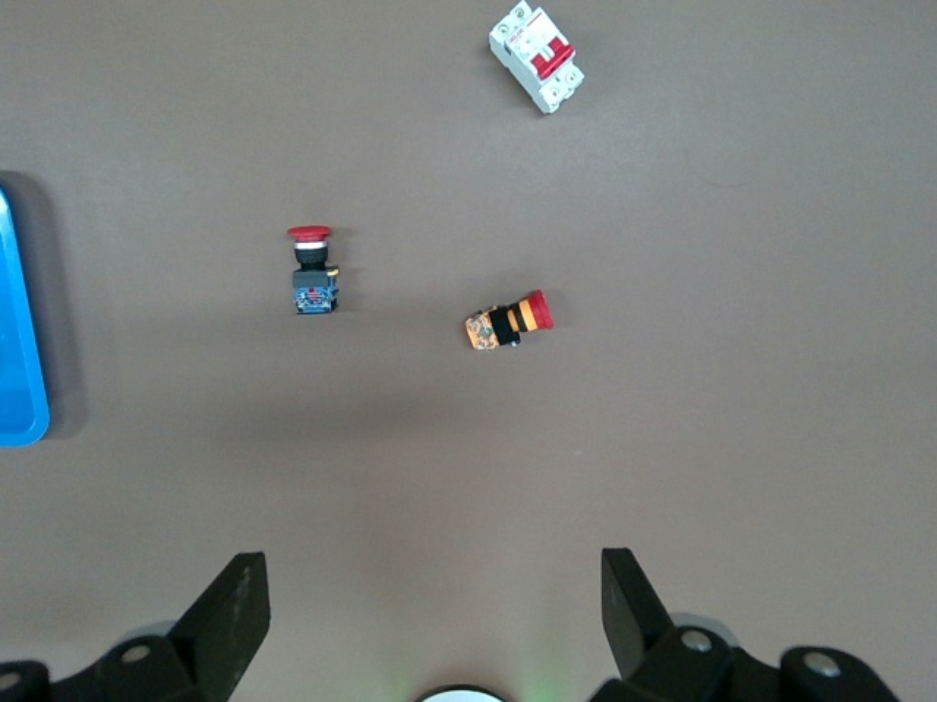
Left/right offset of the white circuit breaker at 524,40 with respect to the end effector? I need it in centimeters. Right: 5.4 cm.
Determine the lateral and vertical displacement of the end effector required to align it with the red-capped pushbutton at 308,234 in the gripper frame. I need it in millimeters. Left: 130 mm, up: 125 mm.
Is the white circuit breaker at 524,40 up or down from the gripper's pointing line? Up.
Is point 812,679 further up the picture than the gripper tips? No.
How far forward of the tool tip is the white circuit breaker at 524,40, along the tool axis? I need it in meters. 0.297 m.
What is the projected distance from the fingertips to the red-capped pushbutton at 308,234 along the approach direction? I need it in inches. 13.9 in.
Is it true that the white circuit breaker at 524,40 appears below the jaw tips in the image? No.
